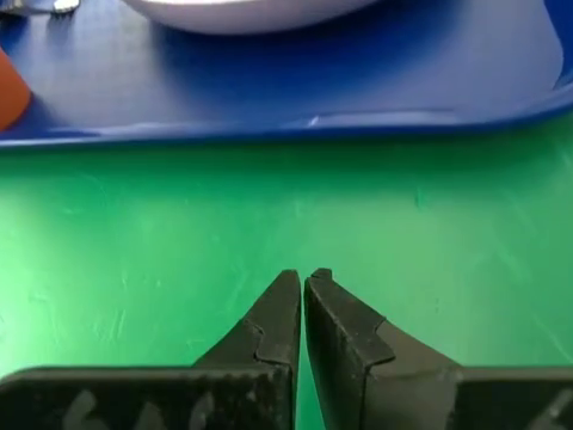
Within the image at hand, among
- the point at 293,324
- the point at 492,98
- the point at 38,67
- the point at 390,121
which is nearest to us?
the point at 293,324

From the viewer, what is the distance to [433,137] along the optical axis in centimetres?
16.6

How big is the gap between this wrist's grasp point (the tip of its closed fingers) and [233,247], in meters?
0.05

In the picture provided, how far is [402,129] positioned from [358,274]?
2.21 inches

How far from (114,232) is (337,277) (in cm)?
10.0

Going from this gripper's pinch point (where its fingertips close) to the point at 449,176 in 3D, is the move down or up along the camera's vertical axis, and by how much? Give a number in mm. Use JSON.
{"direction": "up", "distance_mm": 35}

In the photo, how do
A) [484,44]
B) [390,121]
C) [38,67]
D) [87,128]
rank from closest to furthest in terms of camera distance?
1. [390,121]
2. [484,44]
3. [87,128]
4. [38,67]

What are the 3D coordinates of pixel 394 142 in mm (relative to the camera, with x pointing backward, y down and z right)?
(-169, -31, 46)

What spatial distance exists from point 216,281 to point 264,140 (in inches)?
2.39

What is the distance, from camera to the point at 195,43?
0.24 m

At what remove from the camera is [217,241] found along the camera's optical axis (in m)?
0.15

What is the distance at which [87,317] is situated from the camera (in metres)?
0.14

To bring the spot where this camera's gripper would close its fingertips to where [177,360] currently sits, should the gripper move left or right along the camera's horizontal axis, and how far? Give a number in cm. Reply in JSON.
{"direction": "left", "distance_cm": 4.2}

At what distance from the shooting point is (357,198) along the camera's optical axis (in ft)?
0.51

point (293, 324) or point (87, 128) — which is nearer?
point (293, 324)

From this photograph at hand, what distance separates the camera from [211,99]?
0.21 m

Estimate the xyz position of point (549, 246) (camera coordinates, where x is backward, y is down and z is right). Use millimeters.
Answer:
(-132, 11, 87)

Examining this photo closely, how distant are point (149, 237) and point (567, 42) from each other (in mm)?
203

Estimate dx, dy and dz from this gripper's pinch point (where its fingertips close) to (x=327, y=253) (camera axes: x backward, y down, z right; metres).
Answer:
(-0.034, -0.006, 0.011)

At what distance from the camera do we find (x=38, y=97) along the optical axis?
246 mm

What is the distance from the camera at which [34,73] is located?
0.26 meters

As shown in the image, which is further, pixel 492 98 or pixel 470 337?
pixel 492 98

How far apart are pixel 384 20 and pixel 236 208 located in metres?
0.14

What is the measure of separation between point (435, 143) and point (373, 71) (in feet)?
0.18

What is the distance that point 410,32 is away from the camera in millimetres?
204

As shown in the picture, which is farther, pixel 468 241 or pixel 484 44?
pixel 484 44

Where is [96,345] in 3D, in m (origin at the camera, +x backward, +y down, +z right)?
(-0.138, 0.048, -0.070)
